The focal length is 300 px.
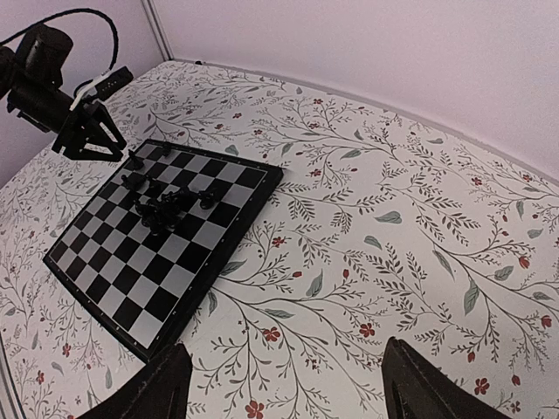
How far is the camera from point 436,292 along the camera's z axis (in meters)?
0.262

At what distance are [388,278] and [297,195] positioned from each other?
0.153m

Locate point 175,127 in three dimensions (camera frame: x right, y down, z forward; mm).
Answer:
(-201, -154, 533)

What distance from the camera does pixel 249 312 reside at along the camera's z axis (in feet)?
0.937

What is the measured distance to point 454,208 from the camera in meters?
0.319

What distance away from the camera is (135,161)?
0.456 meters

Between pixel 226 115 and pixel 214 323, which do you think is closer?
pixel 214 323

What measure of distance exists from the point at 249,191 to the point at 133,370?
0.251 meters

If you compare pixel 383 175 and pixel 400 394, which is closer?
pixel 400 394

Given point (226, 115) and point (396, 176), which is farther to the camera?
point (226, 115)

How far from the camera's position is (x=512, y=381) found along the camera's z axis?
7.32 inches

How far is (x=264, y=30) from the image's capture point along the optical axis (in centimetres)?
55.3

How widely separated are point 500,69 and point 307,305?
402 millimetres

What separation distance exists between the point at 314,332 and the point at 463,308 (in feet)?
0.495

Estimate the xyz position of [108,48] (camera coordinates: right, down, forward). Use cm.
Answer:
(-52.4, -48.4, 71.3)

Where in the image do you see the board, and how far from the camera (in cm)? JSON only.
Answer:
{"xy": [148, 271], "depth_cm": 31.5}

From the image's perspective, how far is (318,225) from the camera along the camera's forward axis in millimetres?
338

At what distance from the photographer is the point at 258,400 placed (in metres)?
0.228
